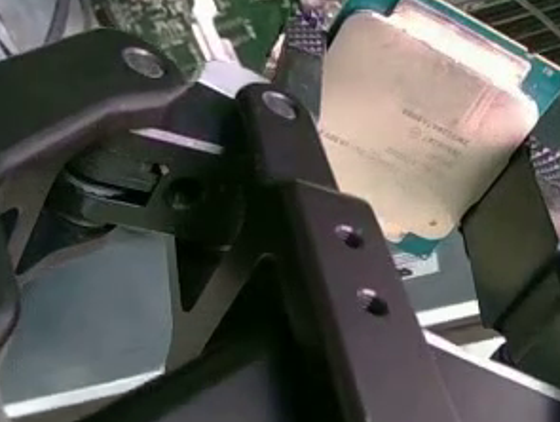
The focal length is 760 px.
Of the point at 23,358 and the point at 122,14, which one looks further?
the point at 122,14

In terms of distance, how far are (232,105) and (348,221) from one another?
0.04m

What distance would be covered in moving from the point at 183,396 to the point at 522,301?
7.7cm

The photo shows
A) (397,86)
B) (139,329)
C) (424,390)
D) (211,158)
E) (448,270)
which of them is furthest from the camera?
(139,329)

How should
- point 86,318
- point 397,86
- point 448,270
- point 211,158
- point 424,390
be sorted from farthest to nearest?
point 86,318 → point 448,270 → point 397,86 → point 211,158 → point 424,390

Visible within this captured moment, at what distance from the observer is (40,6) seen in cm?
37.6

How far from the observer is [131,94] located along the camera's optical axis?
0.10 meters

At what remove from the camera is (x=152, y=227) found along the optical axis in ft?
0.35

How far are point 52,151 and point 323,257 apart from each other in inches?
1.31

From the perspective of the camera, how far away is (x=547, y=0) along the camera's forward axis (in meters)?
0.33

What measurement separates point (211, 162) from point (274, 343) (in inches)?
1.35

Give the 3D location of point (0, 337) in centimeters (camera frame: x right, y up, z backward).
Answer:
(-2.3, -1.0, -6.6)

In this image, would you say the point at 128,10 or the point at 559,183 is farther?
the point at 128,10

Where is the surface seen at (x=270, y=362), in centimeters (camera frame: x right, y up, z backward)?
(-0.1, -1.5, -7.6)

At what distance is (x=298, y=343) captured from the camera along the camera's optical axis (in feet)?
0.25

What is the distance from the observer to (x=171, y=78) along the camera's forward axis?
106 mm

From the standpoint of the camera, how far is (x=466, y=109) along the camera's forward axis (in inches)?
5.48

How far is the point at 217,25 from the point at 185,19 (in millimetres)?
15

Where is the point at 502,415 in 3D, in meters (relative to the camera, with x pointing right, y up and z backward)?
(0.025, -0.023, -0.084)

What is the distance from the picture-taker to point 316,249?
0.08m

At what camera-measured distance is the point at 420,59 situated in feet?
0.44

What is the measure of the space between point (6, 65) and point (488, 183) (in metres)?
0.09

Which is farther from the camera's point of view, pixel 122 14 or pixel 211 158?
pixel 122 14
